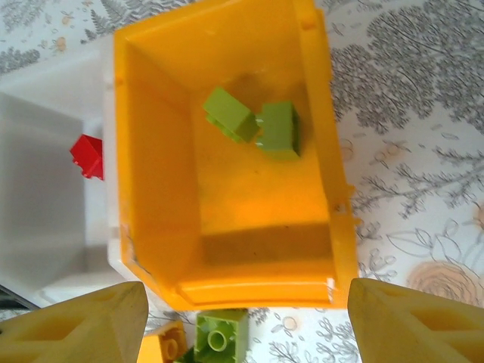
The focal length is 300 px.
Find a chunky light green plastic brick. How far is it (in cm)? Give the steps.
Position in the image: (277, 120)
Opposite edges: (277, 102), (277, 158)
Size in pixels = 158 − 102 = 56 px
Actual size ≈ 3.6 cm
Distance from the camera = focal length × actual size / size in pixels = 300 × 3.6 / 56 = 19.3 cm
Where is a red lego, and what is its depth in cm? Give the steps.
Position in the image: (86, 151)
Opposite edges: (85, 134), (87, 177)
Size in pixels = √((87 − 85)² + (177 − 134)²) = 43 px
Actual size ≈ 3.6 cm
Distance from the camera = focal length × actual size / size in pixels = 300 × 3.6 / 43 = 25.1 cm
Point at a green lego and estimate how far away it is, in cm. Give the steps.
Position in the image: (222, 329)
Opposite edges: (197, 336), (247, 336)
Size in pixels = 247 − 197 = 50 px
Actual size ≈ 3.5 cm
Distance from the camera = focal length × actual size / size in pixels = 300 × 3.5 / 50 = 21.0 cm
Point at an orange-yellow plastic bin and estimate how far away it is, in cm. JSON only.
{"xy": [231, 227], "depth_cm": 22.1}
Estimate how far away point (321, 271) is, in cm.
15.9
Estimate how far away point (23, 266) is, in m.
0.210
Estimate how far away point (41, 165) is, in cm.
23.4
